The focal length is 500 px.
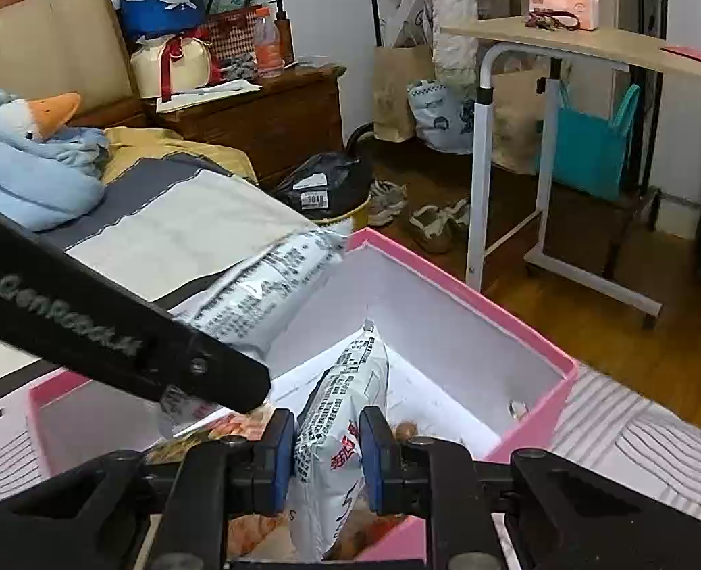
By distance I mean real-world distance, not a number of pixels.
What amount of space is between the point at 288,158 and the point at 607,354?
880mm

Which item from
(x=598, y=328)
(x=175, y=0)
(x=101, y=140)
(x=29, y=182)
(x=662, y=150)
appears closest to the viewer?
(x=29, y=182)

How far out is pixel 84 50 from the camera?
3.123 feet

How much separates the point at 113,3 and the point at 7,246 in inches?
48.25

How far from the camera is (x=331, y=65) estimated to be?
1.19 m

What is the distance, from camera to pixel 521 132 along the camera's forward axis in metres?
1.30

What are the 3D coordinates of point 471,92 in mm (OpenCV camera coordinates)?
(380, -601, 1464)

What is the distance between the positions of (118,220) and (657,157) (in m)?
1.47

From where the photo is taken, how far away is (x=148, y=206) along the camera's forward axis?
763 millimetres

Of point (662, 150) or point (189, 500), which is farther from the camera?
point (662, 150)

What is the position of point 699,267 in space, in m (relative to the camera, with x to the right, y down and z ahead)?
(1.011, -0.062, 1.202)

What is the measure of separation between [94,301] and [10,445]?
43.0 centimetres

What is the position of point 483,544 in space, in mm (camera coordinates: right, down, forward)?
(19, 35, 61)

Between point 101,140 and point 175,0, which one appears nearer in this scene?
point 101,140

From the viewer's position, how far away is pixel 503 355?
0.33 meters

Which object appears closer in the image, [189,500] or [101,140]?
[189,500]

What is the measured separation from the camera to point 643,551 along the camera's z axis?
2.09 inches

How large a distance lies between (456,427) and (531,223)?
0.89 metres

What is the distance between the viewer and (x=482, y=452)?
0.35 metres

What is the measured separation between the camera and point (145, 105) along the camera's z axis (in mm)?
1074

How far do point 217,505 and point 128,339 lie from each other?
44 mm

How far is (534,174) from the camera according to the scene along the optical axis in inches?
52.93

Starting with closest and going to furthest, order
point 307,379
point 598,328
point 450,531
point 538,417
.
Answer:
1. point 450,531
2. point 538,417
3. point 307,379
4. point 598,328
